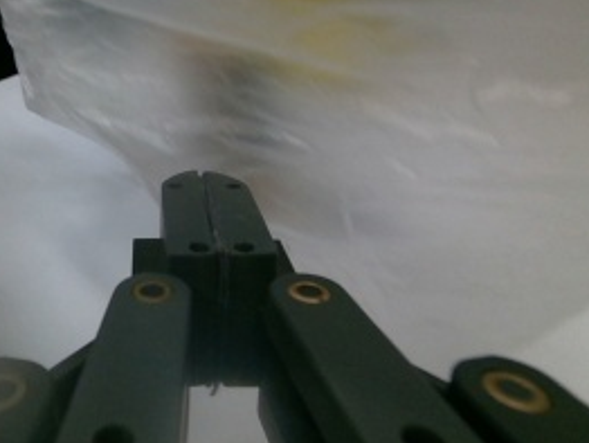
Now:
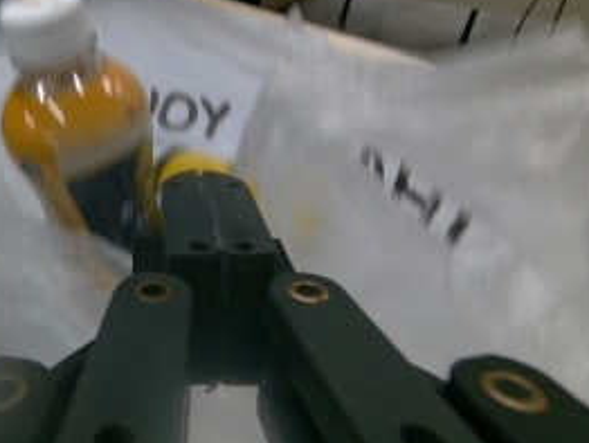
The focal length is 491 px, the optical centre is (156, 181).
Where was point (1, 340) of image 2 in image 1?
[138, 232]
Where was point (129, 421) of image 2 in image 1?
on the gripper
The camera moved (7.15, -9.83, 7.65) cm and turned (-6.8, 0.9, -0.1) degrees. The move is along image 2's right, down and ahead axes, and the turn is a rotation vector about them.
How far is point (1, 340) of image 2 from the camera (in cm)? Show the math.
Same point in image 1: (138, 232)
Lens distortion: small
Corrected for the turn = (138, 232) rotated by (6.8, -0.9, 0.1) degrees = (130, 174)
Shift in y = 174 - 340 = -166 px
Pixels from centre = 174 - 181 = -7 px
Depth = (focal length × move down - pixels from centre × move ahead) / shift = (491 × (-9.83) - (-7) × 7.65) / (-166) = (-4826.53 - (-53.55)) / (-166) = -4772.98 / (-166) = 28.8 cm
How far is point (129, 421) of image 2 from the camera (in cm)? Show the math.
Same point in image 1: it moves with the camera, so can't triangulate
Depth ≈ 4.8 cm
